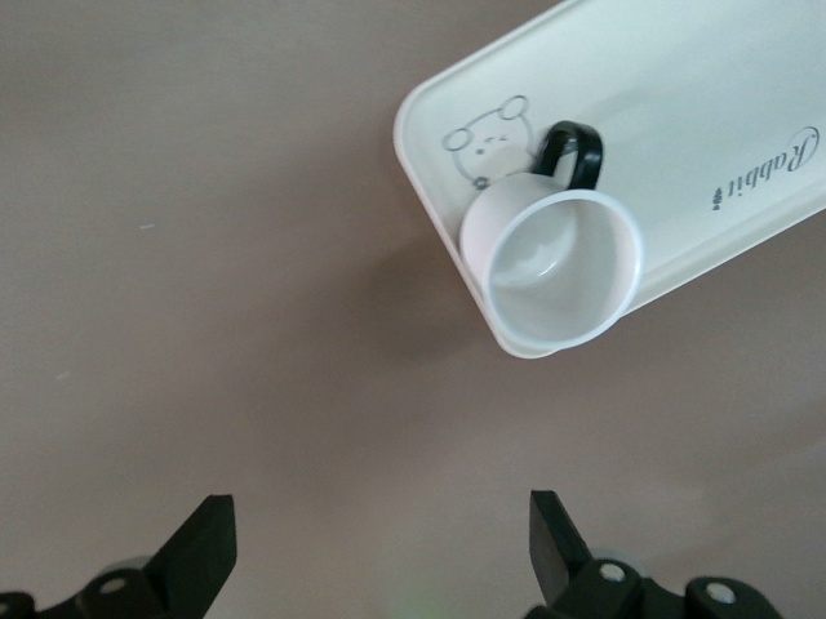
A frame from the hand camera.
<question>With x increasing rightward, is the step dx from the cup @ x=551, y=250 to the image centre positive?</question>
<answer>no</answer>
<question>If this picture were projected onto a translucent screen, which side would the handle @ x=563, y=132 be on for someone watching from behind it: left or right?</question>
<answer>left</answer>
